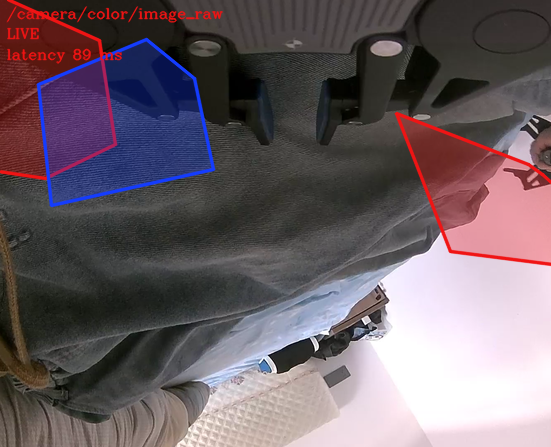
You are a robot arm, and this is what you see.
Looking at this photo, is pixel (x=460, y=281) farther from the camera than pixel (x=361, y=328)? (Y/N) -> N
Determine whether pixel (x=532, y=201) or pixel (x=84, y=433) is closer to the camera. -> pixel (x=84, y=433)
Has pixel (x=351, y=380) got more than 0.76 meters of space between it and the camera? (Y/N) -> Y
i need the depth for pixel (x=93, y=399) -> 0.23 meters
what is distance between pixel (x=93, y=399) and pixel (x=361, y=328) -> 1.66 meters
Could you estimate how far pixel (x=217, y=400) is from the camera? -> 1.44 meters
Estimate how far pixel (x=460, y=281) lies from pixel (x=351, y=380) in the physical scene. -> 0.99 meters
